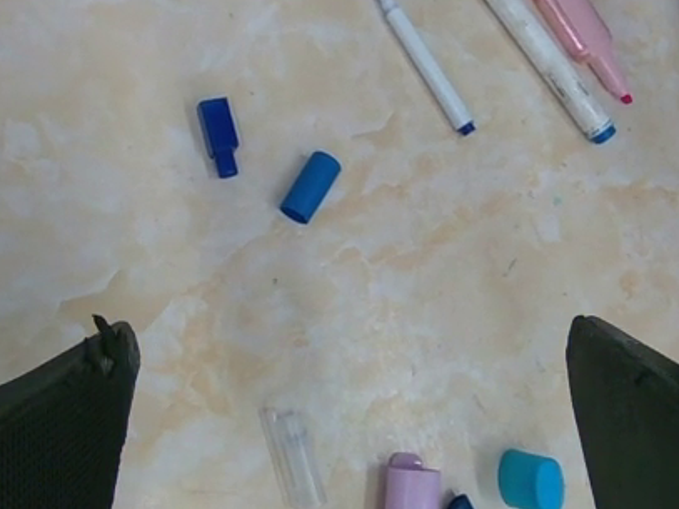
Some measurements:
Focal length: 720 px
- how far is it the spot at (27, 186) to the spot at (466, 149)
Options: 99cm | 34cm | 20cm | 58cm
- 20cm
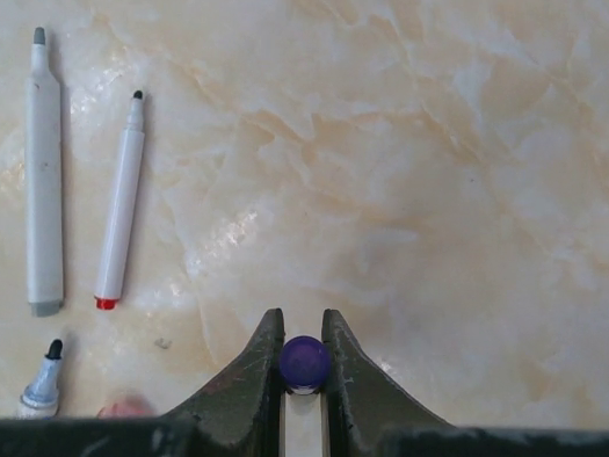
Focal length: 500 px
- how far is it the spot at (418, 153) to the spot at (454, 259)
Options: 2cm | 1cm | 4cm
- 4cm
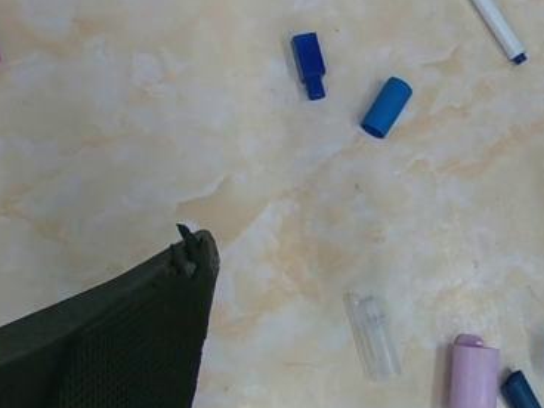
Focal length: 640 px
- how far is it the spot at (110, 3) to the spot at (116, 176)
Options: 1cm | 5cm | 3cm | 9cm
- 9cm
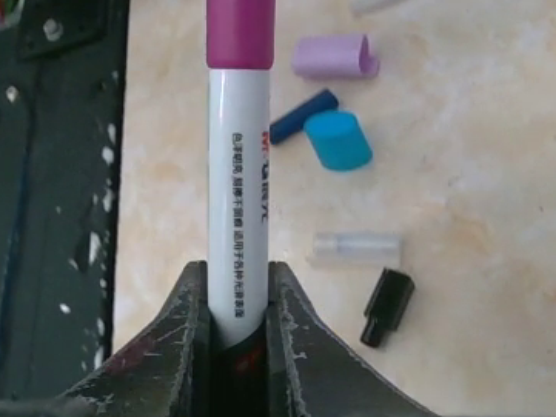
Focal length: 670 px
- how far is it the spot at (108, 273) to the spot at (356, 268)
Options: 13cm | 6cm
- 13cm
